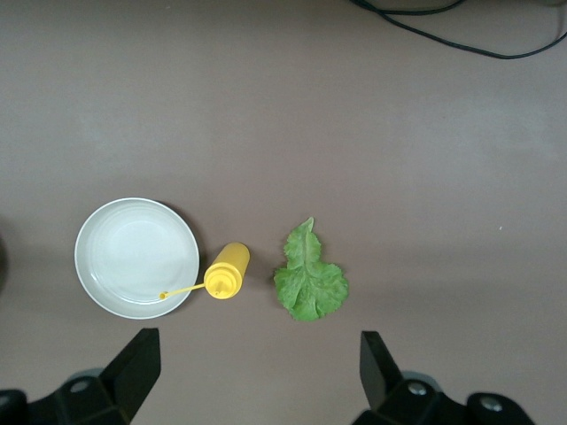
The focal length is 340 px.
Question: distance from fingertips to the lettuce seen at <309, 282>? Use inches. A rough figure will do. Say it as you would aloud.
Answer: Sixteen inches

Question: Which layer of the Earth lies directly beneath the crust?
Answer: The mantle

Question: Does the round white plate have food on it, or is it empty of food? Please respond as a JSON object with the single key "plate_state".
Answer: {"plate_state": "empty"}

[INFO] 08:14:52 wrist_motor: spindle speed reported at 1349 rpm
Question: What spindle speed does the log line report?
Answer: The log line reports a spindle speed of 1349 rpm.

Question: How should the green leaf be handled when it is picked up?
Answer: It should be grasped gently with light pressure so that it does not tear or become crushed.

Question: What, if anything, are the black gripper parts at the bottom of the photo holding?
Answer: Nothing visible

